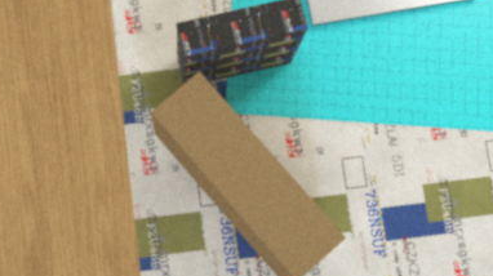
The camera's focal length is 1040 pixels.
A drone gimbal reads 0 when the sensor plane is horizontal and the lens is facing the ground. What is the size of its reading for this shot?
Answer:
8°
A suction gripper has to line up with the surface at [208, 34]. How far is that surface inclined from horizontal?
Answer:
0°
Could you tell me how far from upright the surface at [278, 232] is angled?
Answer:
90°
